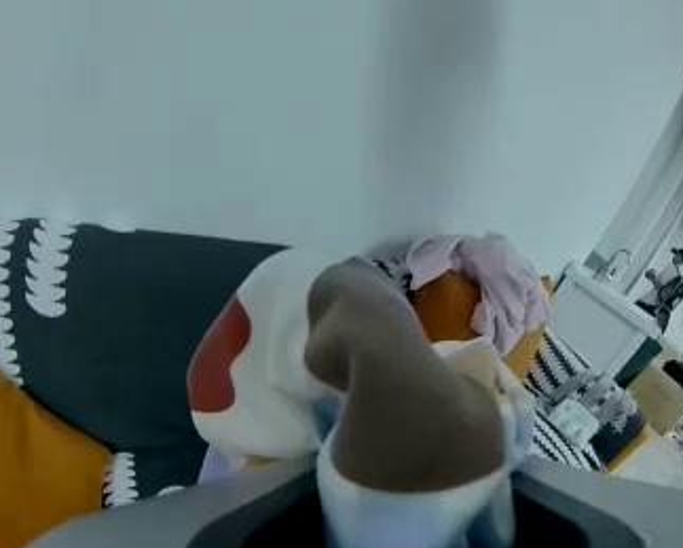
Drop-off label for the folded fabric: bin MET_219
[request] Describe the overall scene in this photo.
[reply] A gripper holds up a bunched piece of white fabric with brown and red patches in front of a pale wall. Behind it are a dark patterned fabric, a mustard-orange cushion and a crumpled pale pink cloth. On the right there is a white piece of furniture among assorted household items.
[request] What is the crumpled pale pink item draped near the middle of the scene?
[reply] A piece of cloth
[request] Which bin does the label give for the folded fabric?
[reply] The label gives bin MET_219 for the folded fabric.
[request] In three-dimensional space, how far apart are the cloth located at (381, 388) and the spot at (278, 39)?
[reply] 434 mm
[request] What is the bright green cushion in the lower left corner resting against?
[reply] The cushion in the lower left corner is mustard orange, not bright green, and it rests against a dark fabric with white markings.
